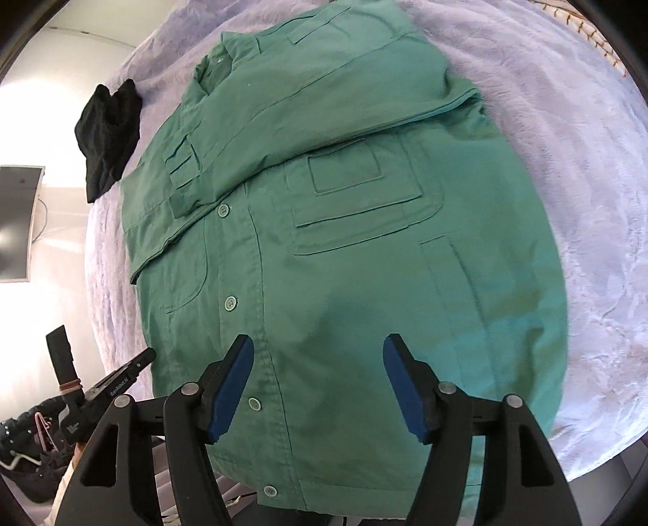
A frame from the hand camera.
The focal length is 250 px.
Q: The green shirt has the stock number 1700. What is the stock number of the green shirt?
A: 1700
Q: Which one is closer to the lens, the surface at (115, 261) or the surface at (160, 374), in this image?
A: the surface at (160, 374)
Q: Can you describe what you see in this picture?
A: A green button-up shirt with a sleeve folded across it lies on a fluffy pale lavender surface, with a small black cloth beside it and two black gripper arms with blue pads in the foreground.
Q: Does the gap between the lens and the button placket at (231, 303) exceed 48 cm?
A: no
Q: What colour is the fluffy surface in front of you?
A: Pale lavender
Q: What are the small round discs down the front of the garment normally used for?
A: Fastening the garment closed
